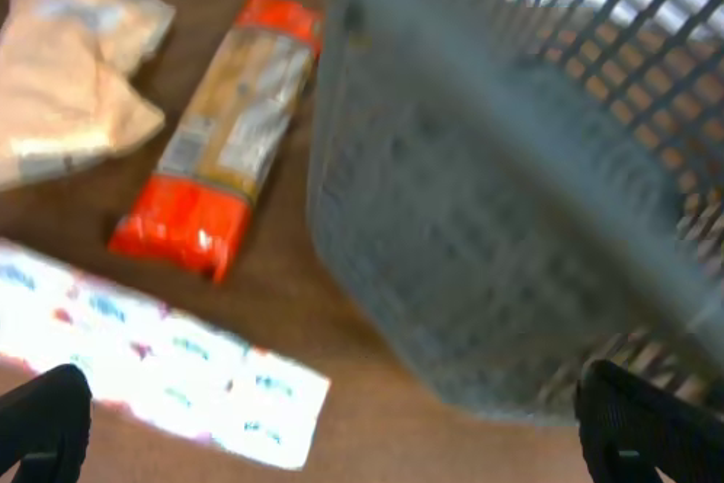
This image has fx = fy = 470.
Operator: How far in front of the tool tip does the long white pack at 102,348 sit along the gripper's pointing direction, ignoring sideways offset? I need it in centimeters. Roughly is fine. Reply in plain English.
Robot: Depth-wise, along the approach, the long white pack at 102,348 lies in front of the fingers by 14 centimeters.
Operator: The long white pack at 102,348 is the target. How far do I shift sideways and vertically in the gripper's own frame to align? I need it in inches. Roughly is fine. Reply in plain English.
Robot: To center the long white pack at 102,348 on the tool axis, the gripper moves 5 inches to the left and 4 inches down.
